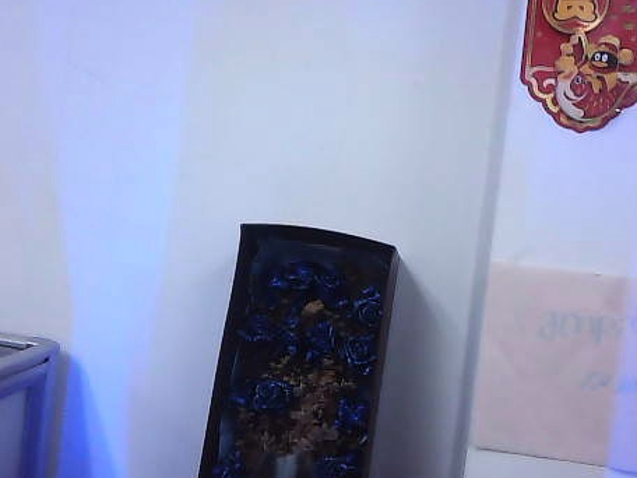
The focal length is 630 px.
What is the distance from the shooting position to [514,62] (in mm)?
721

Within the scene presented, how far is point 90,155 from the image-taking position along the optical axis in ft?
3.328

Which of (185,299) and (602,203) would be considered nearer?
(602,203)

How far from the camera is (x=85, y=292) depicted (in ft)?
3.370

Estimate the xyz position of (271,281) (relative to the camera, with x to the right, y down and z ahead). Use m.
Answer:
(-0.066, 0.060, 0.904)

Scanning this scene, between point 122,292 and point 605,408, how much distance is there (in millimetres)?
706

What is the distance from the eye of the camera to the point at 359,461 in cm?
82.8

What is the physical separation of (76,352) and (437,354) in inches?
22.29

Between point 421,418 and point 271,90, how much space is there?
1.758 ft

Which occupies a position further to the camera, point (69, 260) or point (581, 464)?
point (69, 260)

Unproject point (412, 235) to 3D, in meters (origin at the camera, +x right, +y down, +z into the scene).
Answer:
(0.139, -0.005, 0.931)

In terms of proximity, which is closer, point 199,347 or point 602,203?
point 602,203

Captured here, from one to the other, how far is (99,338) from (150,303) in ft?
0.328

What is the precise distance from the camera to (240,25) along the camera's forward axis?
37.83 inches

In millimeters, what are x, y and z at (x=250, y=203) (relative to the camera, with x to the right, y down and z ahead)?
(-104, -55, 974)

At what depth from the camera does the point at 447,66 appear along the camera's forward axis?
91.1 centimetres

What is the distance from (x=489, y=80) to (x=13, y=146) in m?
0.753

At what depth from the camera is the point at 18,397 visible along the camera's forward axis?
3.057 ft

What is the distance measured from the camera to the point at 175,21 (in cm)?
97.8

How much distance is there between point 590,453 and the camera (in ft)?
2.347

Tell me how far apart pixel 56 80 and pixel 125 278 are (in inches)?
13.12
